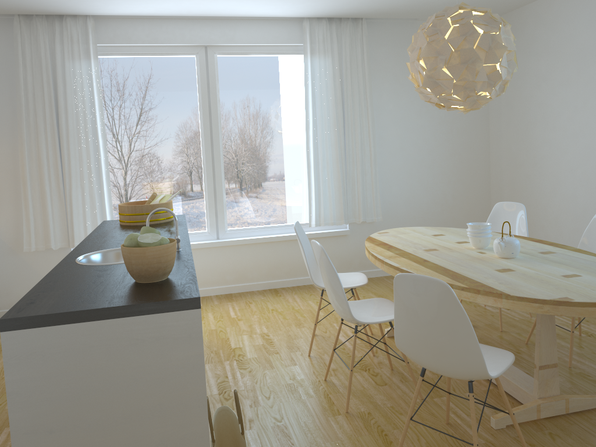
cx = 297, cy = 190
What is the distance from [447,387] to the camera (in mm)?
2491

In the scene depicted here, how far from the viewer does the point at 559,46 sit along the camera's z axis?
465 cm

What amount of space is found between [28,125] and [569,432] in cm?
462

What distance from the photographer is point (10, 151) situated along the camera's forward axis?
182 inches

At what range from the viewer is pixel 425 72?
2.93 meters

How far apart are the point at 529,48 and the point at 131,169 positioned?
405cm

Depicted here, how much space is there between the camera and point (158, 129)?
501 centimetres

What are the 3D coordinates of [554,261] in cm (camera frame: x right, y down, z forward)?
(143, 39, 286)

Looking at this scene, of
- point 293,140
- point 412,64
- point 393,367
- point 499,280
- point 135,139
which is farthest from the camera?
point 293,140

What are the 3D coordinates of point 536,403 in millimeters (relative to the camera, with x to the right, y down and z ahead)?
(1197, 1063, 2581)

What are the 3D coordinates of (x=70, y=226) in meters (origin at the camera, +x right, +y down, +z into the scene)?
(-2.06, 0.32, 4.68)

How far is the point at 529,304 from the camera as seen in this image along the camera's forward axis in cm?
224

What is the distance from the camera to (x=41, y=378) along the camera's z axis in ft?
5.24

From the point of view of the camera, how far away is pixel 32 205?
465 centimetres

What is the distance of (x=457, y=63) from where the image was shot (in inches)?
112

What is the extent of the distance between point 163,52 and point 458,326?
13.0 ft

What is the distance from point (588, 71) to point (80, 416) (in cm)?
449

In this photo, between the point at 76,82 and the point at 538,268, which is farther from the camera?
the point at 76,82

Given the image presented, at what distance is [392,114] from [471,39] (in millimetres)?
2666

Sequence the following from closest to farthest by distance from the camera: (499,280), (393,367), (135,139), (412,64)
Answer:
1. (499,280)
2. (412,64)
3. (393,367)
4. (135,139)

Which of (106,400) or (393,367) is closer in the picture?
(106,400)

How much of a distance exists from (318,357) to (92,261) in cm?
168

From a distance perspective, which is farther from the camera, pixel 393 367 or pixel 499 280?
pixel 393 367
